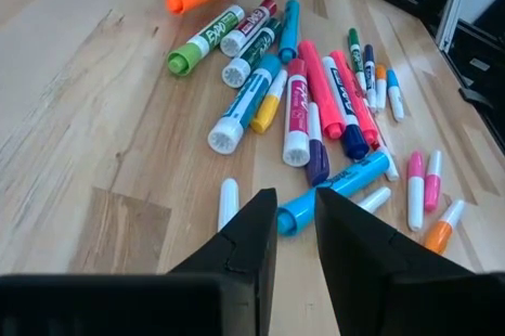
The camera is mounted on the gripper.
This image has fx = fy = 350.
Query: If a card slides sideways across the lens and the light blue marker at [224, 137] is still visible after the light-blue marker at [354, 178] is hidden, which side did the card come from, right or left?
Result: right
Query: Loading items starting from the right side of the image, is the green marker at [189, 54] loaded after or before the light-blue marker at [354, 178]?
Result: after
